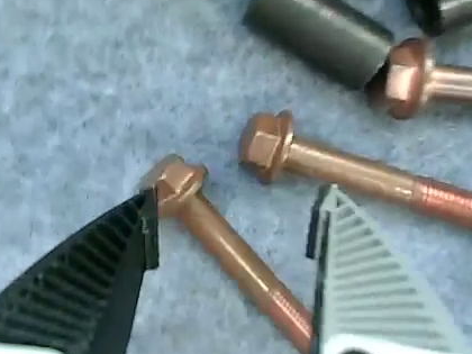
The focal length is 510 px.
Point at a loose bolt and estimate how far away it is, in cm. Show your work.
Pixel: (220, 243)
Edges: (159, 162), (300, 352)
Size in pixels = sqrt((300 - 159)**2 + (352 - 162)**2) = 237 px
Real size ~ 7.0 cm
Depth = focal length * real size / size in pixels = 510 * 7.0 / 237 = 15.1 cm
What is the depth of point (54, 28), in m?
0.137
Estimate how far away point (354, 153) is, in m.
0.139
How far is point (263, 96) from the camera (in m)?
0.138
